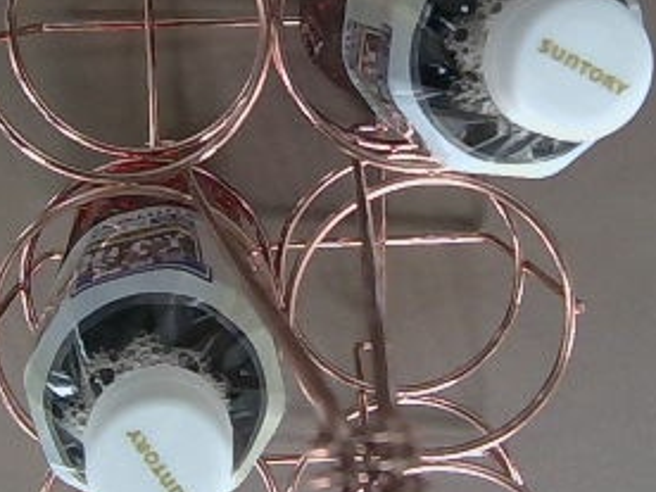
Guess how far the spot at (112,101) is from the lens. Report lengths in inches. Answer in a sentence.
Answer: Relative to the camera, the spot at (112,101) sits at a depth of 17.0 inches.
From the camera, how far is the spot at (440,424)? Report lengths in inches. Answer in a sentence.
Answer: The spot at (440,424) lies at roughly 18.2 inches from the camera.
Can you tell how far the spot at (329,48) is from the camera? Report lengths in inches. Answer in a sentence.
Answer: Seen from the camera, the spot at (329,48) lies at a depth of 14.1 inches.
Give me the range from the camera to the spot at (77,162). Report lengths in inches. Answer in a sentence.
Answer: The camera sees the spot at (77,162) at a depth of 17.2 inches.
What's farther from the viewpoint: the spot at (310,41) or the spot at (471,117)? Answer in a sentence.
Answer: Comparing the spot at (471,117) and the spot at (310,41), the more distant object is the spot at (310,41).
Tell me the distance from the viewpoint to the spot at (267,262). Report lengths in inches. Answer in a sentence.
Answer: From the viewpoint of this photo, the spot at (267,262) is 17.3 inches away.
